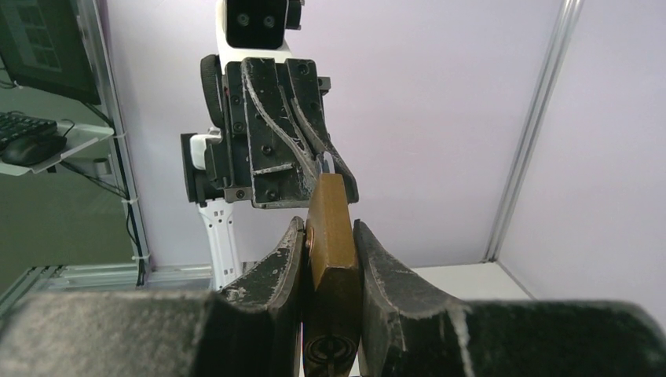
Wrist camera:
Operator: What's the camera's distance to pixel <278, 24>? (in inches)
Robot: 9.1 inches.
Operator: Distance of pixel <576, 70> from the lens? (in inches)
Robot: 30.7 inches.
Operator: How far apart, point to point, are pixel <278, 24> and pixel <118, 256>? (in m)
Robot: 0.935 meters.
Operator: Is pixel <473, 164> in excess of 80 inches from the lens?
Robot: No.
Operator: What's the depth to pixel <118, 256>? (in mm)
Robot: 921 millimeters.
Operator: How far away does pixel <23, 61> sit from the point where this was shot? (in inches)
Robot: 24.4 inches.
